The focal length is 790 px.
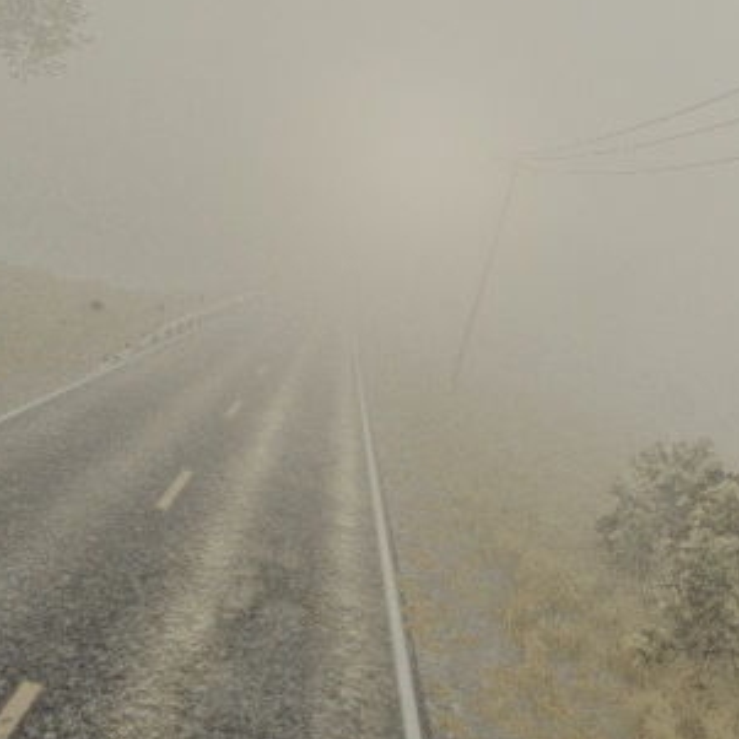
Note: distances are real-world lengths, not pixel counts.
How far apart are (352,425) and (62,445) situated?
975 cm

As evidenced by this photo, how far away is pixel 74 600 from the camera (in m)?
10.2

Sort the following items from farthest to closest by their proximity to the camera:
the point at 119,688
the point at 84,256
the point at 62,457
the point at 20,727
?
the point at 84,256 → the point at 62,457 → the point at 119,688 → the point at 20,727

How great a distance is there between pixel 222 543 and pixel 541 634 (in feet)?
15.7

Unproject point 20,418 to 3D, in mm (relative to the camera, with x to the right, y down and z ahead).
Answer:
(-6398, 697, 17030)

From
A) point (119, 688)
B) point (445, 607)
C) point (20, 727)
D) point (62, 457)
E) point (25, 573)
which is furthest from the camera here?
point (62, 457)

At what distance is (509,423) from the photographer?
3126cm

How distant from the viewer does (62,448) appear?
1561cm

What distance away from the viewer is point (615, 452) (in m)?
30.9

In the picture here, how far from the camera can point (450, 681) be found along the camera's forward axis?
35.4 feet

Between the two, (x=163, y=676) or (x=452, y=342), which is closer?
(x=163, y=676)

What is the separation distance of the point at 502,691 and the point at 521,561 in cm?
467

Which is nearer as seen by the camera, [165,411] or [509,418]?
[165,411]

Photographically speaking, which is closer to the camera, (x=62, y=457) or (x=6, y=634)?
(x=6, y=634)

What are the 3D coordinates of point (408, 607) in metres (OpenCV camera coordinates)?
(0.71, 3.28, 12.21)

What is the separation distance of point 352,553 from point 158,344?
18093mm

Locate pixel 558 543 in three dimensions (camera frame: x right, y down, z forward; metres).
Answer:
(4.30, 3.72, 17.83)

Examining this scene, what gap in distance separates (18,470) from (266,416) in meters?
8.57

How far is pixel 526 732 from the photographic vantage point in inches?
389
